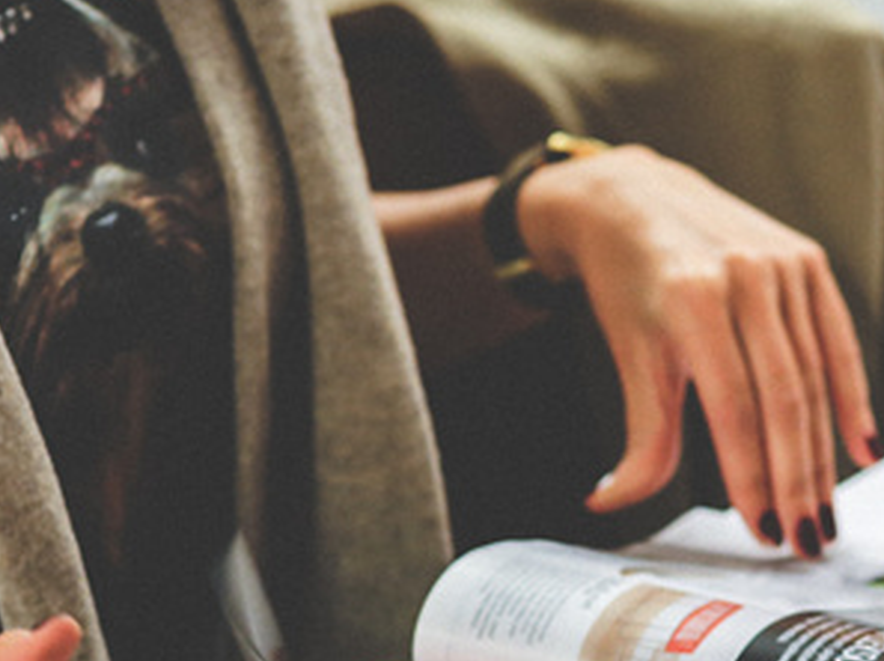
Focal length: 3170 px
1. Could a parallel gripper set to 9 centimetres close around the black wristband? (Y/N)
Y
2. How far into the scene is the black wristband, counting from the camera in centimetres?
~115.1 centimetres
